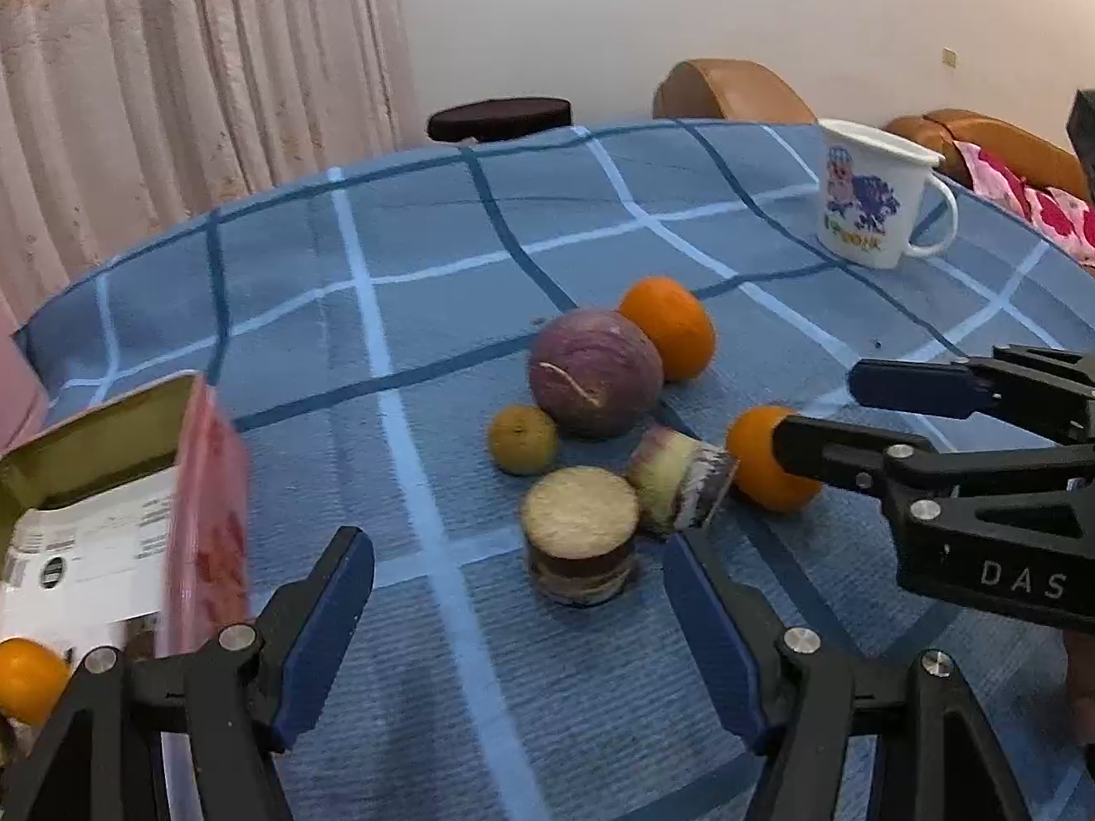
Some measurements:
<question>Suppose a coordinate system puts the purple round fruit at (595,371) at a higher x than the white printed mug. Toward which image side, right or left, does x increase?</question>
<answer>left</answer>
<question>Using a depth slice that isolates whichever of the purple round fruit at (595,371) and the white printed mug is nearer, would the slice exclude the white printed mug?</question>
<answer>yes</answer>
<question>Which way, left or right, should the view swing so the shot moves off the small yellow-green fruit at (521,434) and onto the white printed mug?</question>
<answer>right</answer>
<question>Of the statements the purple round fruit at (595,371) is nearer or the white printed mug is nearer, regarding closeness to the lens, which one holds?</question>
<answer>the purple round fruit is nearer</answer>
